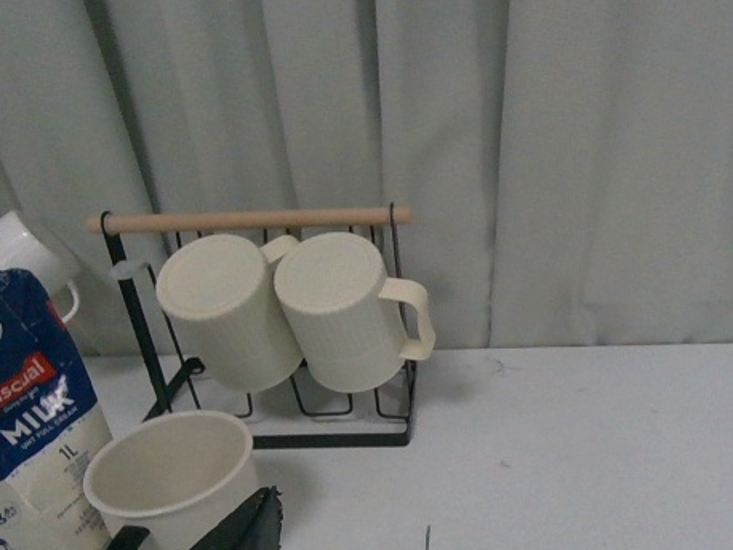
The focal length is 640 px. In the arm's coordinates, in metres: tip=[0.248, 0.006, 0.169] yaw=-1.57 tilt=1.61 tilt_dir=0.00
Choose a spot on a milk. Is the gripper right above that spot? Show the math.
Milk: at (20, 437)
Going straight down, the gripper lands: below the image
Gap right in the image: about -0.242 m
Gap up in the image: about 0.190 m
Image right, in the arm's axes = (cos(yaw), sin(yaw)) = (cos(-1.57), sin(-1.57)) = (0.001, -1.000)
Image up, in the arm's axes = (-sin(yaw), cos(yaw)) = (1.000, 0.001)
Move = gap right * image right + gap up * image up = -0.242 * (0.001, -1.000) + 0.190 * (1.000, 0.001) = (0.190, 0.242) m
Goal = tip + move = (0.248, 0.006) + (0.190, 0.242) = (0.438, 0.248) m
Length of the move = sqrt(0.190^2 + 0.242^2) = 0.308 m
Lined up (within 0.02 m)? 0.308 >= 0.02, so no
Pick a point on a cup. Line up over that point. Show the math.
Cup: at (175, 480)
Going straight down, the gripper lands: below the image
Gap right in the image: about -0.205 m
Gap up in the image: about 0.254 m
Image right, in the arm's axes = (cos(yaw), sin(yaw)) = (cos(-1.57), sin(-1.57)) = (0.001, -1.000)
Image up, in the arm's axes = (-sin(yaw), cos(yaw)) = (1.000, 0.001)
Move = gap right * image right + gap up * image up = -0.205 * (0.001, -1.000) + 0.254 * (1.000, 0.001) = (0.254, 0.205) m
Goal = tip + move = (0.248, 0.006) + (0.254, 0.205) = (0.502, 0.211) m
Length of the move = sqrt(0.254^2 + 0.205^2) = 0.326 m
Lined up before the move (within 0.02 m)? 0.326 >= 0.02, so no
